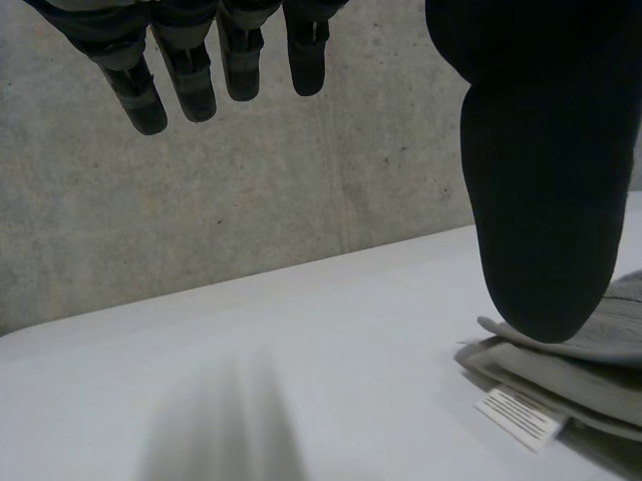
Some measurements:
Question: What's the difference between how far pixel 337,247 is and how far pixel 175,335 is from the camera (millimetres)?
Answer: 241

Question: camera to pixel 238,164 distance pls
(Unit: millimetres)
Answer: 643

Question: In this picture, how far from the camera is pixel 451,160 (millimetres)?
Answer: 744

Question: Depth of pixel 201,173 from the viewer (millimetres)?
Answer: 630

